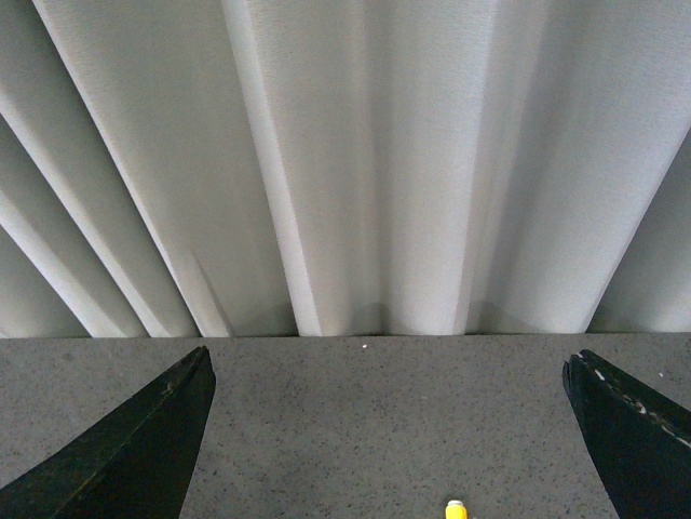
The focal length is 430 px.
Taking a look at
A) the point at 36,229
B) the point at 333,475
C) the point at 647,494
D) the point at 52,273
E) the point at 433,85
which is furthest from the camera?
the point at 52,273

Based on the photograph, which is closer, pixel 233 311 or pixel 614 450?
pixel 614 450

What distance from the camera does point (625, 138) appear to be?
33.6 centimetres

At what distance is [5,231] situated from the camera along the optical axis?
43.0 cm

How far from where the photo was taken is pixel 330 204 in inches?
14.64

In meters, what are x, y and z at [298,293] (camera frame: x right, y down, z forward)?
(-0.049, 0.030, 0.448)

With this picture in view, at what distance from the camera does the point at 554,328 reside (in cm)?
48.7

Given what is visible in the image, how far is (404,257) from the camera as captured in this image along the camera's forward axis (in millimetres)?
457

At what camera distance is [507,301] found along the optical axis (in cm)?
47.5

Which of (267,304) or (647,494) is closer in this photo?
(647,494)

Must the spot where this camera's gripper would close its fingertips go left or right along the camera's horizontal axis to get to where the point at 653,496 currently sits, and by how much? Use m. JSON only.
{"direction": "right", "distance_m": 0.046}

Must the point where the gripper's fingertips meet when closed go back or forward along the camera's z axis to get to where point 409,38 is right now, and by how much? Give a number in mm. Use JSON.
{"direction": "forward", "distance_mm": 203}

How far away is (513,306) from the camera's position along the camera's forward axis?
1.584 feet

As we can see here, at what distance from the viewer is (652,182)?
33.6 centimetres

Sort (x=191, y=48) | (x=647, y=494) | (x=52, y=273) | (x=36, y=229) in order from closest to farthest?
(x=647, y=494) → (x=191, y=48) → (x=36, y=229) → (x=52, y=273)

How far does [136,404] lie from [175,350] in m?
0.445

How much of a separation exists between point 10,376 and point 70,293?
0.120m

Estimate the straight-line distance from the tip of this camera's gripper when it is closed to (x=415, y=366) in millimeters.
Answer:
363

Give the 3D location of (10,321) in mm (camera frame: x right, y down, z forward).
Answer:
(-400, 68, 507)

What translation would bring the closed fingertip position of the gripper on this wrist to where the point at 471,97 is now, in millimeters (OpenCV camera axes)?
(82, -143, 208)

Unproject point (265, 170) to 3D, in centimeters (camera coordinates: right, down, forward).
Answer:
(-7.0, -8.1, 37.0)

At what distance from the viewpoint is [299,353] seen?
1.554 feet

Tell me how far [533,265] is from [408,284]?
0.132 meters

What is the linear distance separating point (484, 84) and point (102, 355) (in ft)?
1.570

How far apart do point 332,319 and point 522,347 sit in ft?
0.671

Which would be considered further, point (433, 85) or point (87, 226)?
point (87, 226)

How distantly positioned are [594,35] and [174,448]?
352 mm
